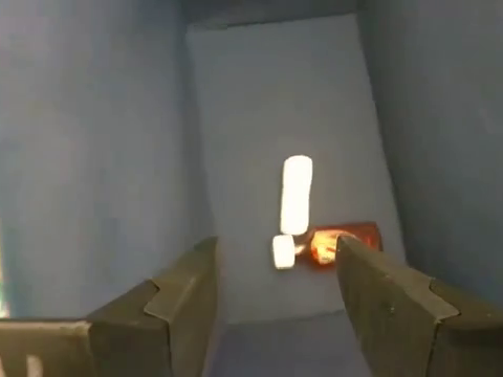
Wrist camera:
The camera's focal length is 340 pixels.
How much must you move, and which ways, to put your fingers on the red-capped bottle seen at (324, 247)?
right: 6.8 cm, down: 11.8 cm and forward: 20.2 cm
